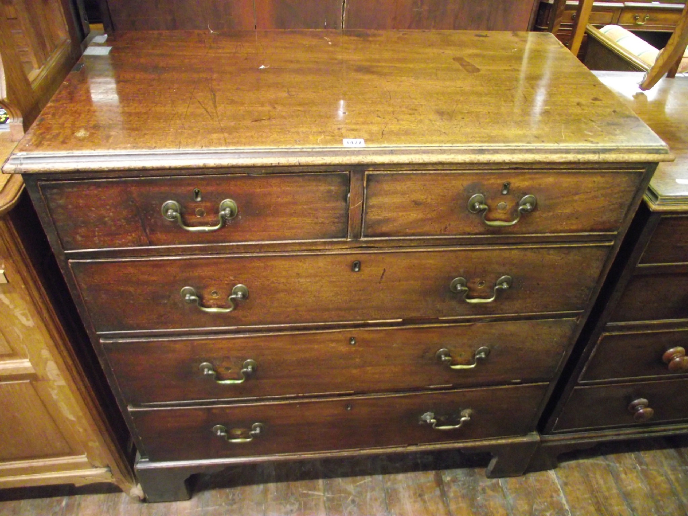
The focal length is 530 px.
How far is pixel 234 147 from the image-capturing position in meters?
0.82

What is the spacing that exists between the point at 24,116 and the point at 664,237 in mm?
1204

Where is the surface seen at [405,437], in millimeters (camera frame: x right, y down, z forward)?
(156, 451, 1324)

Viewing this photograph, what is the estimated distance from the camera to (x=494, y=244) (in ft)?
3.20

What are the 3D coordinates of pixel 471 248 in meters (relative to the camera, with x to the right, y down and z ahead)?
(0.24, -0.02, 0.98)

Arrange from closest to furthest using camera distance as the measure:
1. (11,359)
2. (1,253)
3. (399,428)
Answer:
1. (1,253)
2. (11,359)
3. (399,428)

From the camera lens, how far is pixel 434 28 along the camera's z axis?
1333 mm

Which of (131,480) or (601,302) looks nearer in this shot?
(601,302)

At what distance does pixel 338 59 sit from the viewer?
3.63ft

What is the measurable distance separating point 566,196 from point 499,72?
32 centimetres

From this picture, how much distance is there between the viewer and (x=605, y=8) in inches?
107

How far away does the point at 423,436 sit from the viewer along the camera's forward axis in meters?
1.33

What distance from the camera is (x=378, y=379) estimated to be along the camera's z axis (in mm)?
1181

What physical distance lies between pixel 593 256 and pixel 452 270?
28 cm

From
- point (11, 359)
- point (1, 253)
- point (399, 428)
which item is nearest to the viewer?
point (1, 253)

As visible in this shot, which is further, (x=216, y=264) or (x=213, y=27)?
(x=213, y=27)

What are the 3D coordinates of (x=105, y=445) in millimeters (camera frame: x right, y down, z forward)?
(-561, 441, 1239)

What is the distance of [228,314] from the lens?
102 cm

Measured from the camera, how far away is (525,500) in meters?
1.43

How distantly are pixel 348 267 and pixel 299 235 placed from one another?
12 cm

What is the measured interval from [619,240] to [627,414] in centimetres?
63

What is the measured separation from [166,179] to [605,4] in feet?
9.03
